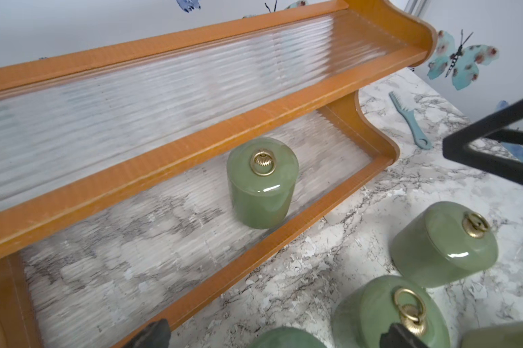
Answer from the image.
How far must the jaws travel forward to reach the level of the sage green canister seen at (444,247)? Roughly is fine.
115 mm
Operator question: is the sage green canister seen at (444,247) on the right of the gripper? Yes or no?
yes
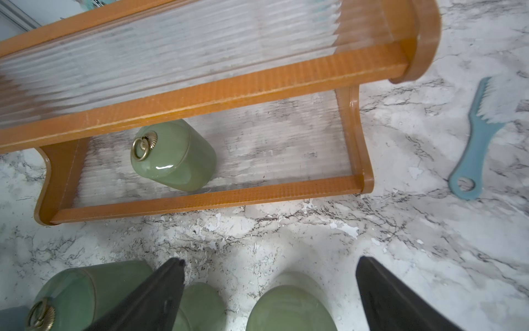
How far must the jaws travel forward to reach the level of the sage green canister seen at (173,156)? Roughly is fine.
114 mm
Operator question: is the sage green canister seen at (173,156) on the right of the gripper? Yes or no?
no
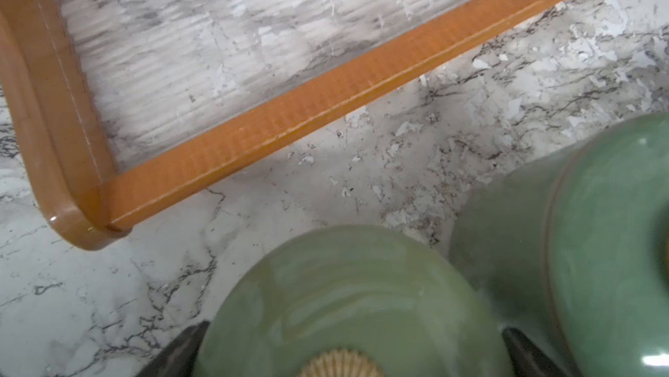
Operator question: is the sage green canister seen at (647,247) on the right of the gripper? Yes or no?
yes
